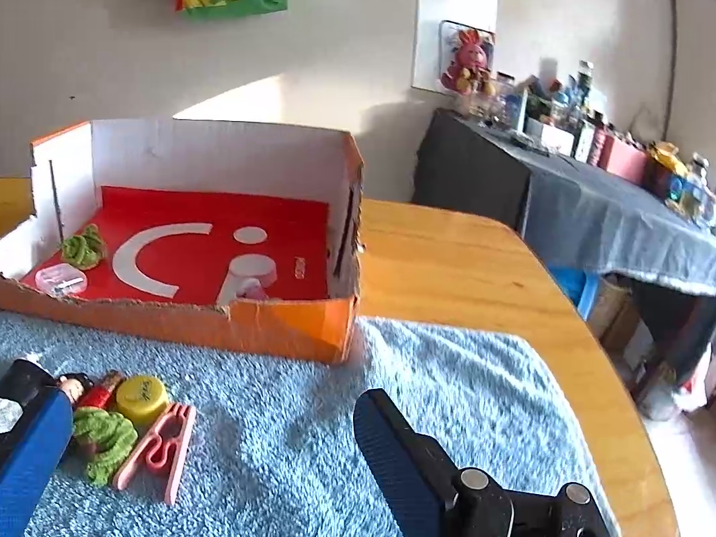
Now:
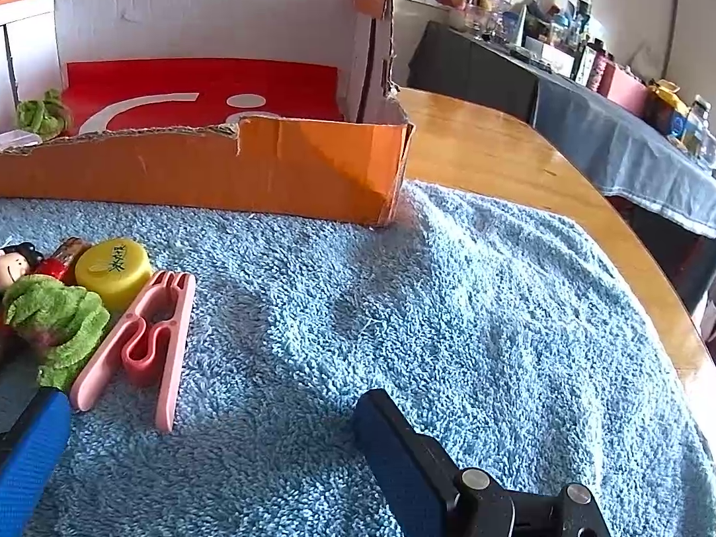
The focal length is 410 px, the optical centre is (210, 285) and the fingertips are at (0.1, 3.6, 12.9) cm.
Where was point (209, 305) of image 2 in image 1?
[205, 424]
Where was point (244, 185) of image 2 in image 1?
[235, 337]
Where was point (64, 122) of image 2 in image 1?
[101, 255]
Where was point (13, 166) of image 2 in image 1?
[67, 307]
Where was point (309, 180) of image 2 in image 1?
[280, 336]
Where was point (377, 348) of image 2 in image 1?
[313, 458]
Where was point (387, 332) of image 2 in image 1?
[321, 447]
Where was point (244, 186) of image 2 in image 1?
[235, 337]
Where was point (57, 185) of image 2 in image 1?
[99, 322]
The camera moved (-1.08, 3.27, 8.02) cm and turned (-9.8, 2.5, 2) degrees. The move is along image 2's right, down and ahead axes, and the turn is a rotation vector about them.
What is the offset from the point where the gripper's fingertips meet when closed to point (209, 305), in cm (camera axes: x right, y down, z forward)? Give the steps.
In image 1: (205, 424)
Lens distortion: too large to triangulate
Depth by eye ≈ 15.2 cm
Right of the camera = (x - centre x) × depth / focal length = (209 - 210) × 15.2 / 410 = 0.0 cm
Down from the camera = (y - centre y) × depth / focal length = (305 - 285) × 15.2 / 410 = 0.7 cm
From the fingertips = (right, down, depth) - fingertips = (0.0, 0.7, 15.2) - (0.1, 3.6, 12.9) = (-0.1, -2.9, 2.3) cm
Between the fingers? no
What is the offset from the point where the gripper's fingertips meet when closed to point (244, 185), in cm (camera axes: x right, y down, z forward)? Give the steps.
In image 1: (235, 337)
Lens distortion: small
Without the rotation = (235, 337) rotated by (9.8, -2.5, -2) degrees = (217, 266)
Shift in y = 266 - 185 = 81 px
Pixels from centre = 266 - 285 = -19 px
Depth = (focal length × move down - pixels from centre × move ahead) / shift = (410 × 3.27 - (-19) × 8.02) / 81 = (1340.7 - (-152.38)) / 81 = 1493.08 / 81 = 18.4 cm
Right of the camera = (x - centre x) × depth / focal length = (244 - 210) × 18.4 / 410 = 1.5 cm
Down from the camera = (y - centre y) × depth / focal length = (185 - 285) × 18.4 / 410 = -4.5 cm
From the fingertips = (right, down, depth) - fingertips = (1.5, -4.5, 18.4) - (0.1, 3.6, 12.9) = (1.4, -8.1, 5.5) cm
Between the fingers? no
